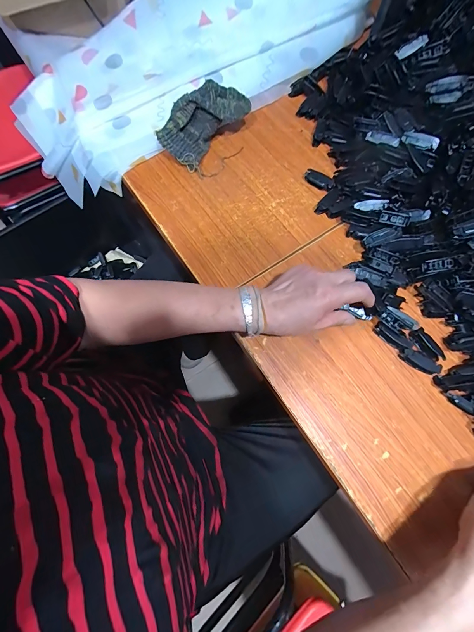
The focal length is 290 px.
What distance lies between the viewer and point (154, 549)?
228mm

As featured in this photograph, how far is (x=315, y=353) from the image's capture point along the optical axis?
1.247ft

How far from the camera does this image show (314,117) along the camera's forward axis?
48.9cm

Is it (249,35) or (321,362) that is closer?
(321,362)

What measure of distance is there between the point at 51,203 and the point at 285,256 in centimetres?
70.2

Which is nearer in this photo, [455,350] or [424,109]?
[455,350]

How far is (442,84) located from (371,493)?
0.567m

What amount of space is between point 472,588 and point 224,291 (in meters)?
0.341

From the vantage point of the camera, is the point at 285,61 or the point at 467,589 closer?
the point at 467,589

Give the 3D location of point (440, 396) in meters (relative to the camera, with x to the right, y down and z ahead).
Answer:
(0.260, 0.103, 0.364)

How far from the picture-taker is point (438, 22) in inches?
16.69

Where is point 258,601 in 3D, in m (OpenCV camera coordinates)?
(0.040, 0.529, 0.527)

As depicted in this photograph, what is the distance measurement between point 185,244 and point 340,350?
0.880 ft

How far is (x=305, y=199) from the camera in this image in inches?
17.77

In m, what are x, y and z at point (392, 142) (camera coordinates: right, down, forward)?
(0.232, -0.258, 0.424)

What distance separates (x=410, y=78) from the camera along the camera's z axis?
44.9cm

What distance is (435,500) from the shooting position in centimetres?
33.9

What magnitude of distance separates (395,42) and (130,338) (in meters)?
0.622

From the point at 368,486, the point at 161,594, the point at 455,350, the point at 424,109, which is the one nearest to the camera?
the point at 161,594

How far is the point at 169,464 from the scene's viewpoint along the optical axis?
0.340 meters

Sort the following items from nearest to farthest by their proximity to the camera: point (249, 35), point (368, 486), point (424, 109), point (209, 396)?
point (368, 486)
point (424, 109)
point (249, 35)
point (209, 396)

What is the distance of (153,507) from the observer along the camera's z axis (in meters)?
0.255

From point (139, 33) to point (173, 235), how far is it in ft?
1.281
